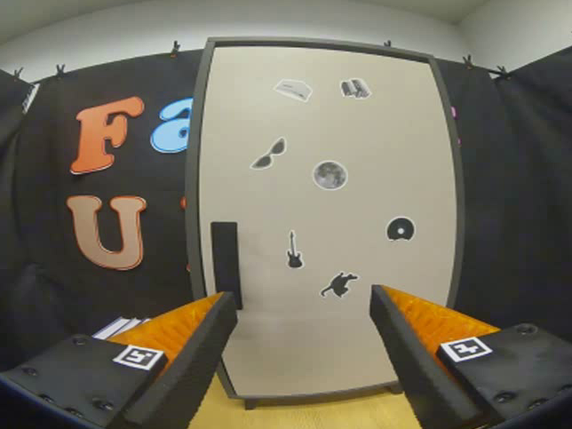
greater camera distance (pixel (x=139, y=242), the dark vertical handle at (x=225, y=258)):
pixel (x=139, y=242)
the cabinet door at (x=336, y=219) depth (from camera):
41 cm
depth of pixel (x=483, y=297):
99 cm
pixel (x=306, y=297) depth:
41 cm
